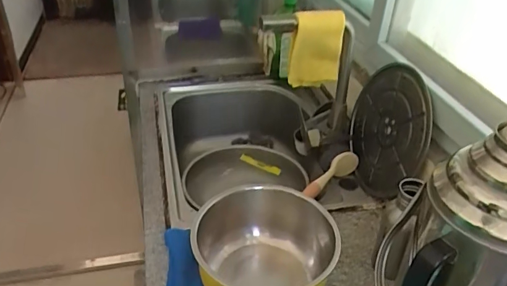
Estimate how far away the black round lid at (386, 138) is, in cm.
85.4
